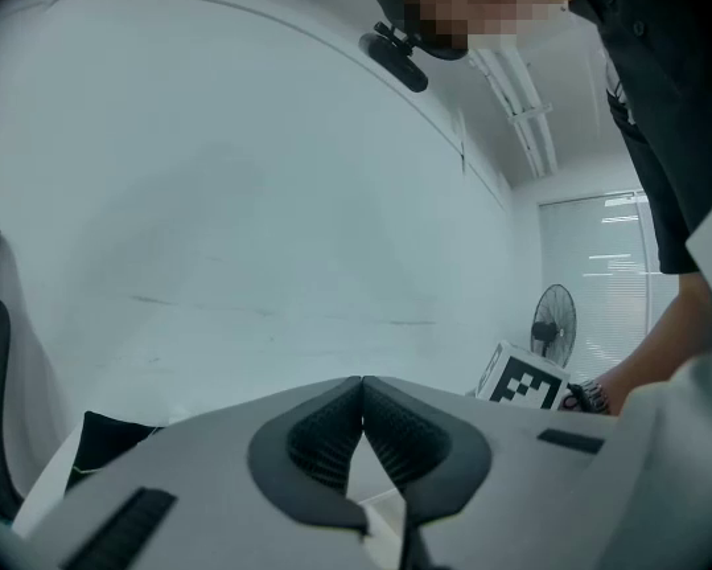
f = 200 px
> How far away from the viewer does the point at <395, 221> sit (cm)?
The point at <395, 221> sits about 69.8 centimeters away.
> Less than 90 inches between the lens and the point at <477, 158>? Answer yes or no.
Yes
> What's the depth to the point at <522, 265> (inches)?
Roughly 63.7 inches.
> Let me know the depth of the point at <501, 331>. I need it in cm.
About 141.2 centimeters.
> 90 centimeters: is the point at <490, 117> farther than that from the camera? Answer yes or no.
Yes
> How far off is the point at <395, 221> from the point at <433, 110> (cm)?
Close to 87.1 centimeters.
